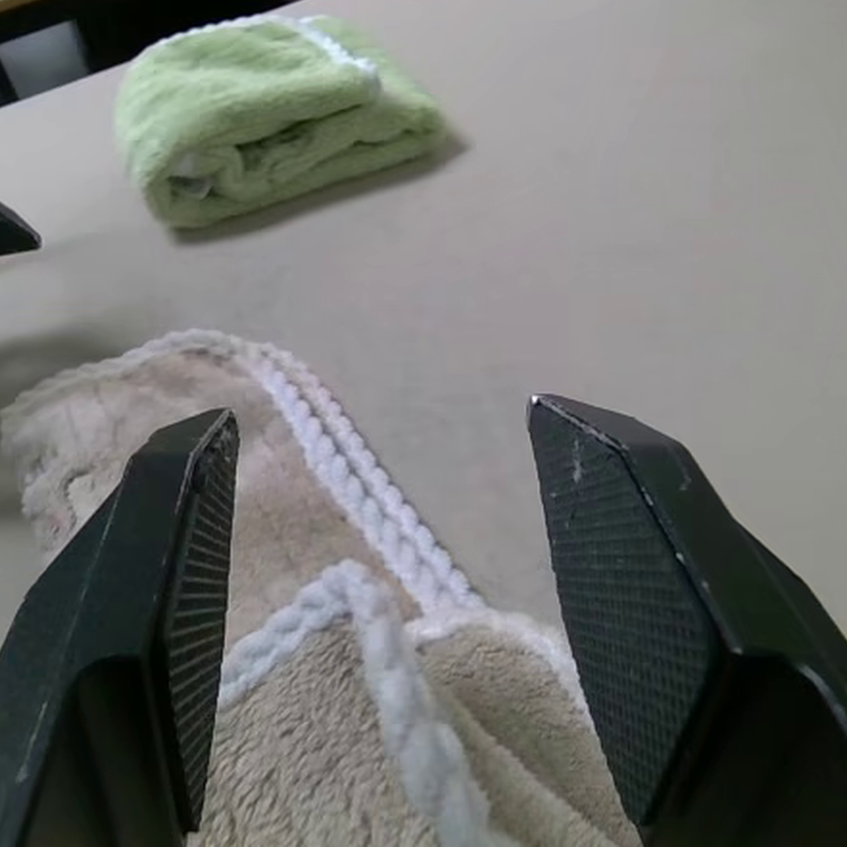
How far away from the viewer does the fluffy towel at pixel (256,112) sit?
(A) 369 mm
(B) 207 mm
A

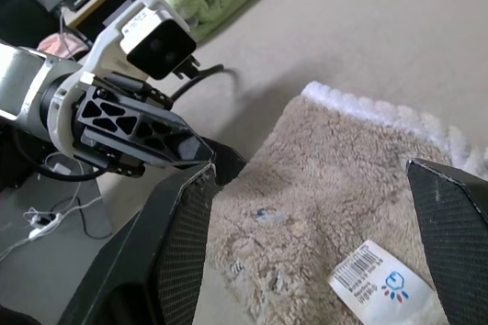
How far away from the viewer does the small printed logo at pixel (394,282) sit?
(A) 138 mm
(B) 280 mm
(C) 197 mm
A

